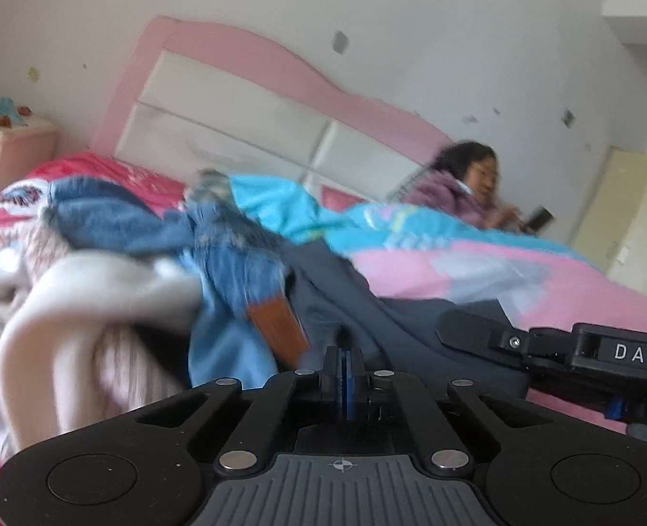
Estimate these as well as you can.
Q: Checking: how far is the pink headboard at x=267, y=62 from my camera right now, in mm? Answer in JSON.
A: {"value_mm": 1023}
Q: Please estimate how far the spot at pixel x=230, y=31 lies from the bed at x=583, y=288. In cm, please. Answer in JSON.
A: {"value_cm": 117.3}
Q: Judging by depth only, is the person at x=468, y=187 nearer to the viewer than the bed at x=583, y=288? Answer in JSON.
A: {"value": false}
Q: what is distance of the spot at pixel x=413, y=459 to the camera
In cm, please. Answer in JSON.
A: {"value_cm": 6.1}
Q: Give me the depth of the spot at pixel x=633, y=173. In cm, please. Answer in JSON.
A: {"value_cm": 123.1}
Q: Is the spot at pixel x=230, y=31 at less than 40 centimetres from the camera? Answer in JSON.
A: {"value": false}
